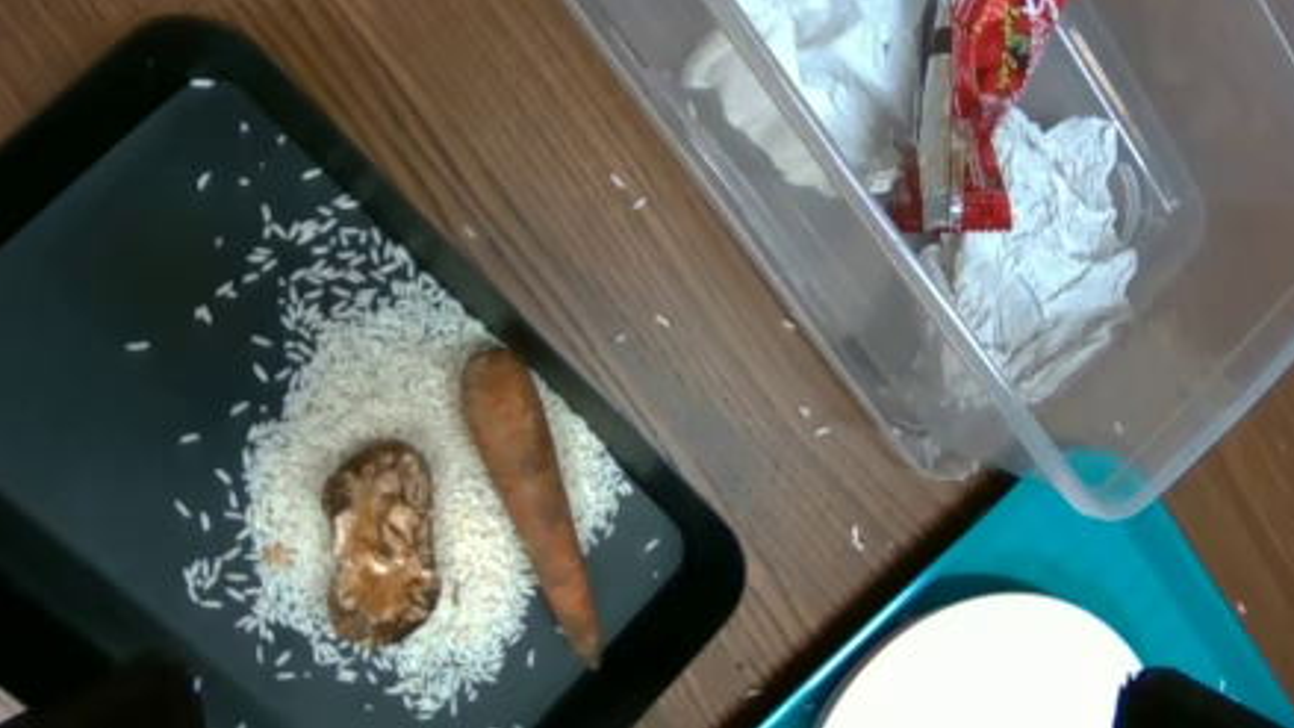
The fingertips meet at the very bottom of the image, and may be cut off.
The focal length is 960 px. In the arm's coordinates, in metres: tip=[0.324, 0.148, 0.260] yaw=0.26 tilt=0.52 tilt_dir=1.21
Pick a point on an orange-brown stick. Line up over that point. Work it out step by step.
Orange-brown stick: pixel (502, 408)
Where the gripper would land: (427, 432)
Gap right in the image ~ 0.022 m
Gap up in the image ~ 0.011 m
Image right, in the arm's axes = (cos(yaw), sin(yaw)) = (cos(0.26), sin(0.26)) = (0.966, 0.257)
Image up, in the arm's axes = (-sin(yaw), cos(yaw)) = (-0.257, 0.966)
Move = gap right * image right + gap up * image up = 0.022 * (0.966, 0.257) + 0.011 * (-0.257, 0.966) = (0.018, 0.016) m
New position = tip + move = (0.324, 0.148) + (0.018, 0.016) = (0.342, 0.164) m
Length of the move = sqrt(0.018**2 + 0.016**2) = 0.024 m
Lined up already (within 0.02 m)? 0.024 >= 0.02, so no
